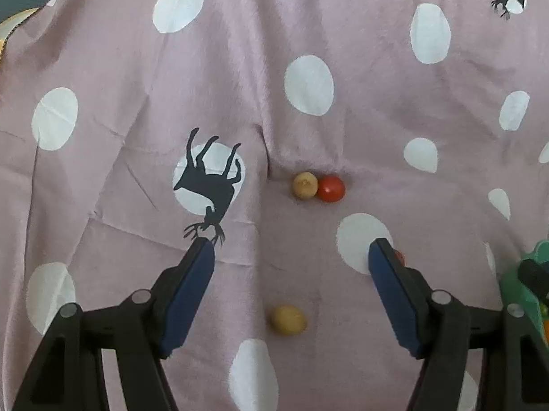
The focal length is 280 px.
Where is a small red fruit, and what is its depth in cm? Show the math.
Location: (332, 189)
Edge pixels: (330, 175), (330, 202)
Apparent size = 202 - 175 = 27 px
True size ≈ 2.7 cm
Depth = focal length × true size / apparent size = 280 × 2.7 / 27 = 28.0 cm
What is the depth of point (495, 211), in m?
0.36
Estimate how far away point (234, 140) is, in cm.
25.7
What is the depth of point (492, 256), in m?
0.29
